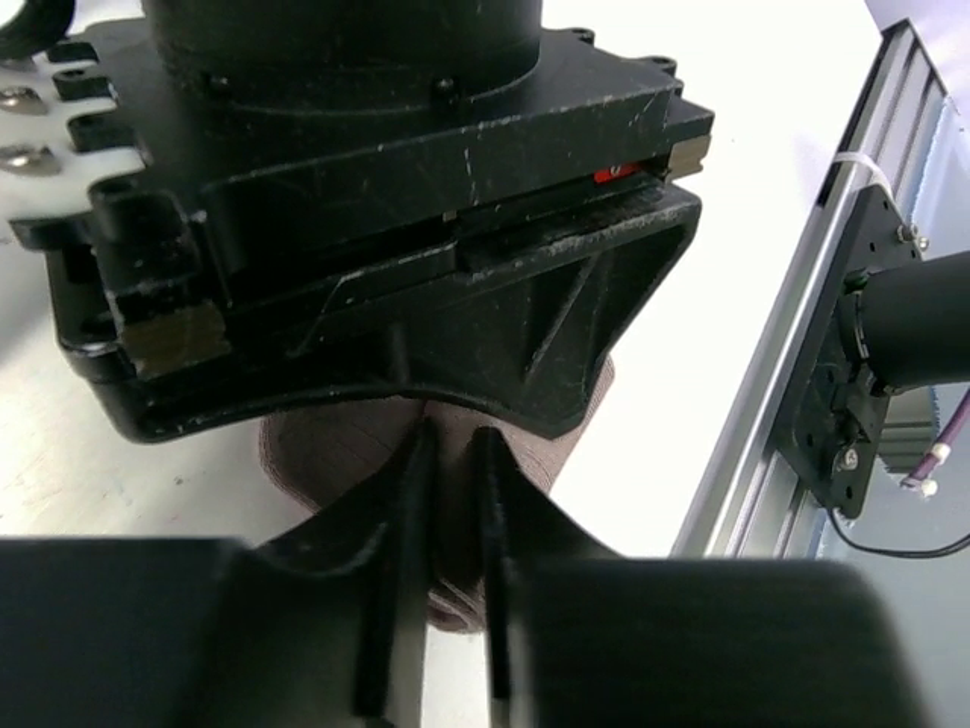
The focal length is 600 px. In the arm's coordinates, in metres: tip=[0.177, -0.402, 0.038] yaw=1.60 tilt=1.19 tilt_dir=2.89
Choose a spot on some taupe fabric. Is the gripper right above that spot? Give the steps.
Taupe fabric: pixel (319, 451)
Spot straight below the gripper: (459, 438)
Offset right in the image ≈ -0.035 m
Offset up in the image ≈ -0.005 m
Image right, in the arm's axes = (cos(yaw), sin(yaw)) = (cos(1.60), sin(1.60)) = (-0.029, 1.000)
Image up, in the arm's axes = (-sin(yaw), cos(yaw)) = (-1.000, -0.029)
Move = offset right × image right + offset up × image up = -0.035 × (-0.029, 1.000) + (-0.005) × (-1.000, -0.029) = (0.006, -0.035) m
Target = tip + move = (0.177, -0.402) + (0.006, -0.035) = (0.183, -0.437) m
Length of the move = √(0.006² + (-0.035)²) = 0.036 m
Lined up (within 0.02 m)? 0.036 ≥ 0.02, so no
